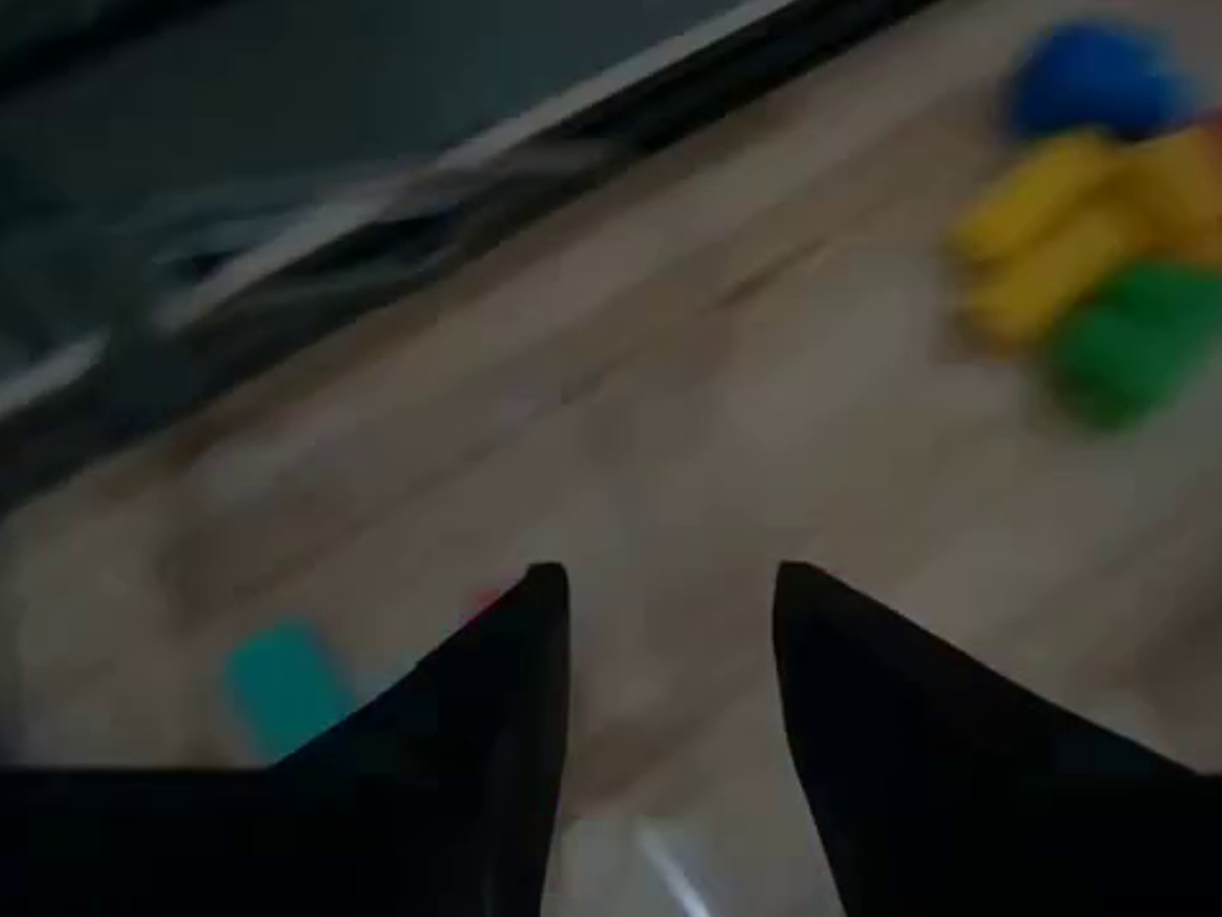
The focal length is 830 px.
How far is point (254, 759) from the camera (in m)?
0.249
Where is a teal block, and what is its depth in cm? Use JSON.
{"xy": [285, 685], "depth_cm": 24.1}
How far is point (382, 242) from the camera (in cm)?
29.0
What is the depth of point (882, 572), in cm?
28.4
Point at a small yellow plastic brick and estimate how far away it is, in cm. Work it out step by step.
Position in the image: (1072, 162)
Endpoints: (1013, 169), (1055, 220)
Apparent size = √((1055 − 1013)² + (220 − 169)²) = 66 px
Physical size ≈ 2.6 cm
Distance = focal length × physical size / apparent size = 830 × 2.6 / 66 = 32.7 cm
